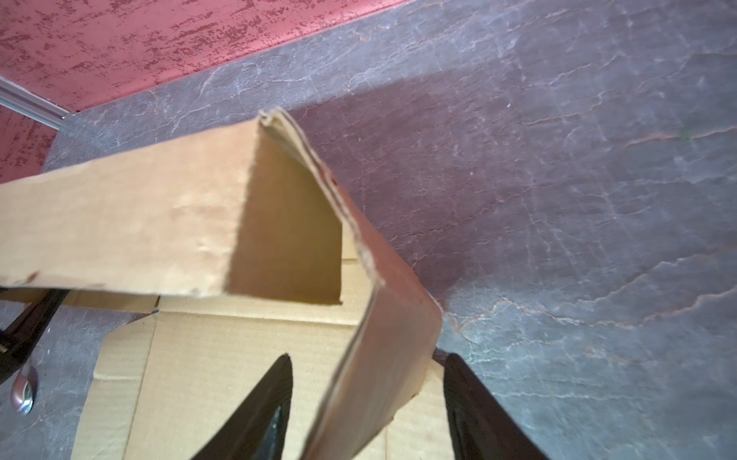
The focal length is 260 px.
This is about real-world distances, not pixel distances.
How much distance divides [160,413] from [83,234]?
0.830ft

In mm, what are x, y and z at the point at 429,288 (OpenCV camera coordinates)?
(50, 45, 198)

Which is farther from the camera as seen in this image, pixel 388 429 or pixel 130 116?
pixel 130 116

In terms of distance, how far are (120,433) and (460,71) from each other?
0.473 metres

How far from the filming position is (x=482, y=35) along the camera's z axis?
0.239 m

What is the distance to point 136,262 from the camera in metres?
0.076

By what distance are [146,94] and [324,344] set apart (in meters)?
0.506

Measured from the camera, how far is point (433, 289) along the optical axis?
0.644 ft

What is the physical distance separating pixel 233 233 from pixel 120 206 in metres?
0.055

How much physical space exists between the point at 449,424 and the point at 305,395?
161 mm

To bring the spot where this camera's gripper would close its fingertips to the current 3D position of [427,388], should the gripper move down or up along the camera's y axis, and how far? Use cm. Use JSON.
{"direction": "down", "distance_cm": 5.3}

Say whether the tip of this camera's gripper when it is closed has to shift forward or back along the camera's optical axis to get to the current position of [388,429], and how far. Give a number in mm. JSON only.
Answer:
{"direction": "forward", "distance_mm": 85}

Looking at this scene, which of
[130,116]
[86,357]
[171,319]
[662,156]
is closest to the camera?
[662,156]

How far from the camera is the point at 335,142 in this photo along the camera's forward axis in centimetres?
26.7

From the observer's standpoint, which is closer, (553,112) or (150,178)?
(150,178)

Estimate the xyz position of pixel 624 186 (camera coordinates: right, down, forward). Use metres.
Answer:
(0.174, -0.024, 0.172)

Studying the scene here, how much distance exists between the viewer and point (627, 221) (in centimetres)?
16.6

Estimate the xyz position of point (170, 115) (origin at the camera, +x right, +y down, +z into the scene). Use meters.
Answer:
(-0.296, -0.156, 0.395)

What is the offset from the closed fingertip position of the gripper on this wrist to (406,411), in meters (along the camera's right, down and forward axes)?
(0.029, 0.070, 0.084)

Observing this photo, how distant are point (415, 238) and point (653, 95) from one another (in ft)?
0.618

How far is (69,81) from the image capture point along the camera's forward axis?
0.486 metres

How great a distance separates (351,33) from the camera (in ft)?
0.992

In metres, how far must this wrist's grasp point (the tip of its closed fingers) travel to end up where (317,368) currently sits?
0.134

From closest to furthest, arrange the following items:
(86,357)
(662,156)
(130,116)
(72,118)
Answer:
1. (662,156)
2. (86,357)
3. (130,116)
4. (72,118)

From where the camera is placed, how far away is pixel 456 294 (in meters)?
0.190

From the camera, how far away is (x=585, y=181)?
0.591ft

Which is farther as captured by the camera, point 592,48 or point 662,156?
point 592,48
